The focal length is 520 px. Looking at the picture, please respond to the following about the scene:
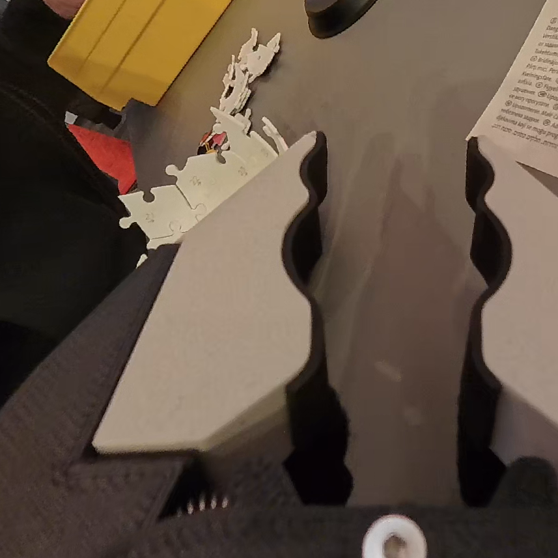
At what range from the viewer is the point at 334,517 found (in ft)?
0.187

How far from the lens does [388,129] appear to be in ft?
0.749

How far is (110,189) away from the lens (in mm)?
399

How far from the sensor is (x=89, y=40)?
50.8 centimetres

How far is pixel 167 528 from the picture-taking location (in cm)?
5.9

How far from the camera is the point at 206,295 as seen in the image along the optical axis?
0.089 meters

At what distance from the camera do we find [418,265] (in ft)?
0.615
